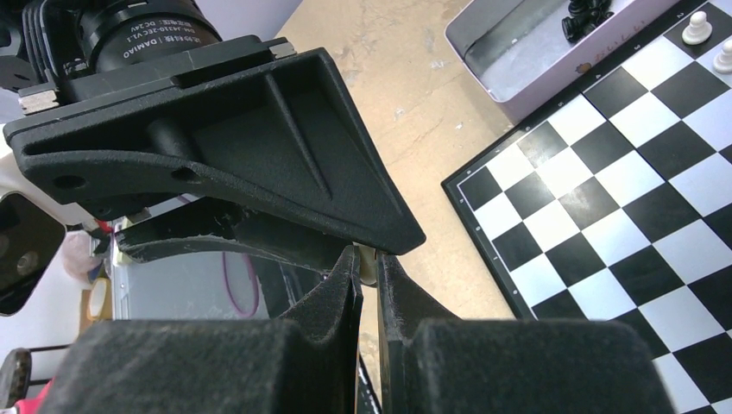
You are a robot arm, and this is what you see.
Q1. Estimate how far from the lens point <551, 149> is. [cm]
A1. 31.1

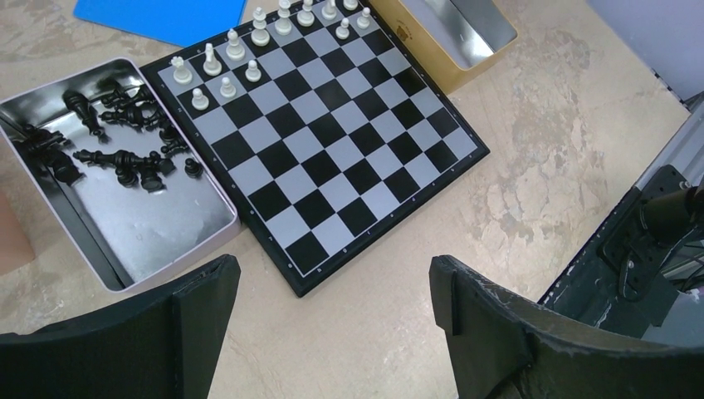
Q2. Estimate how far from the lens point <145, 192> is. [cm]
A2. 33.9

